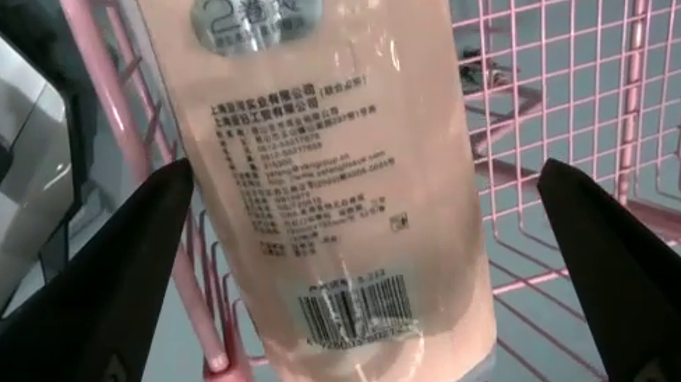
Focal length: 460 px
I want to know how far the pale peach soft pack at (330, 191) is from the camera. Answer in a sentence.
Looking through the camera, the pale peach soft pack at (330, 191) is about 4.6 in away.
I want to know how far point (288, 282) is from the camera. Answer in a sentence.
Looking through the camera, point (288, 282) is about 5.0 in away.
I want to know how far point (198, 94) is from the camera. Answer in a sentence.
Looking through the camera, point (198, 94) is about 4.4 in away.
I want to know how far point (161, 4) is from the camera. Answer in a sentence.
Looking through the camera, point (161, 4) is about 4.1 in away.
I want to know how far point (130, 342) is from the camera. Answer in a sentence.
Looking through the camera, point (130, 342) is about 3.4 in away.
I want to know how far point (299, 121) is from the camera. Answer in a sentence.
Looking through the camera, point (299, 121) is about 4.3 in away.
